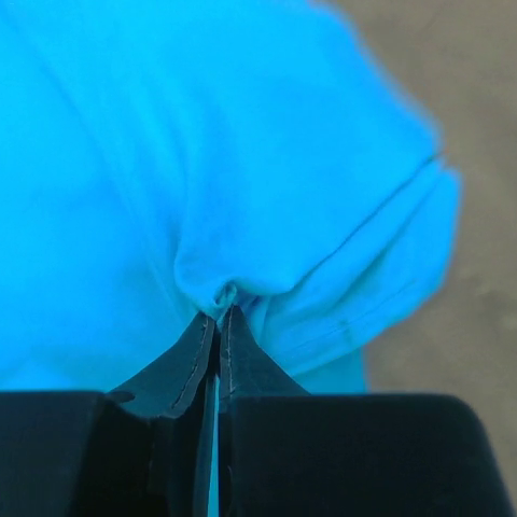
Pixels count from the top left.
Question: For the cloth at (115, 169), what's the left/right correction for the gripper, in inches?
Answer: 1.7 in left

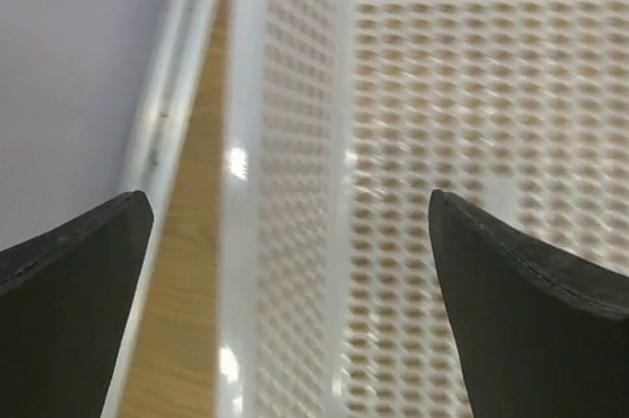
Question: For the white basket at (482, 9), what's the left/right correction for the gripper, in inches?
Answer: 4.2 in right

